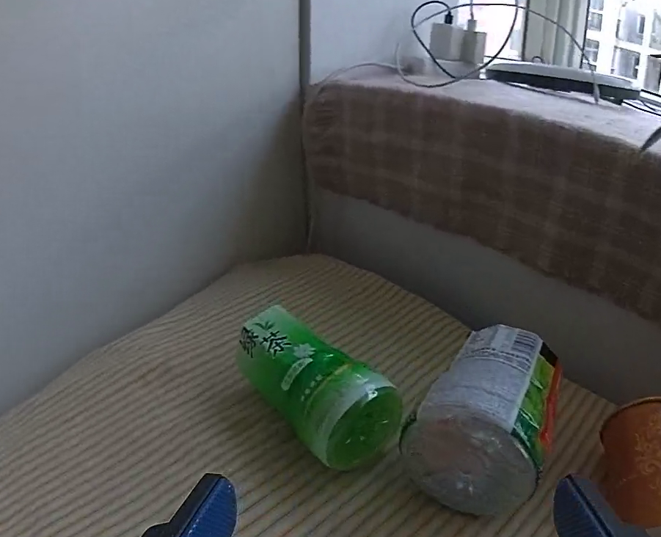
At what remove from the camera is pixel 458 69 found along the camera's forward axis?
56.7cm

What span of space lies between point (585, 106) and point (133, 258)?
19.88 inches

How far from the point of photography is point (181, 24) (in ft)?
1.258

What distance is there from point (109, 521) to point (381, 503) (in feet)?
0.583

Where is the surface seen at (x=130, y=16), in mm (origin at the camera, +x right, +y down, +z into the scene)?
(-190, -241, 344)

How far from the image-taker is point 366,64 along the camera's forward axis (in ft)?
1.730

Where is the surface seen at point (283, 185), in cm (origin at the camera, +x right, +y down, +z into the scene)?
(-5.9, -10.2, 55.1)

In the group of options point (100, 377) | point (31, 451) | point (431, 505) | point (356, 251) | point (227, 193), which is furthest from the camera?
point (356, 251)

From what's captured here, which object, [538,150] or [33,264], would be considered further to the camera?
[33,264]

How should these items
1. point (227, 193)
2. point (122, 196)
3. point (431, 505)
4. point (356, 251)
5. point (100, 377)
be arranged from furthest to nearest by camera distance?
1. point (356, 251)
2. point (227, 193)
3. point (122, 196)
4. point (100, 377)
5. point (431, 505)

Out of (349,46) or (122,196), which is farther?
(349,46)

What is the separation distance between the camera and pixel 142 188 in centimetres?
42.3

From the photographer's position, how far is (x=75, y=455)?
10.88 inches

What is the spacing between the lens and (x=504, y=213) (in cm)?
37.3

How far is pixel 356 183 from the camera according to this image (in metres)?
0.501

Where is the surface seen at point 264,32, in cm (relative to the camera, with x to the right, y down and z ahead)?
(-8.0, -26.3, 45.0)

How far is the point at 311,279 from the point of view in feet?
1.542

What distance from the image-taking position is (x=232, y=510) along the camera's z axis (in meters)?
0.103

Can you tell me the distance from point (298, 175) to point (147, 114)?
217mm

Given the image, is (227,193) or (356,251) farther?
(356,251)

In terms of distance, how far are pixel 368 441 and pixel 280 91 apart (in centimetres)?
40.0

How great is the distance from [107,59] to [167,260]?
22.3cm

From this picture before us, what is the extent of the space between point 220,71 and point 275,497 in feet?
1.319
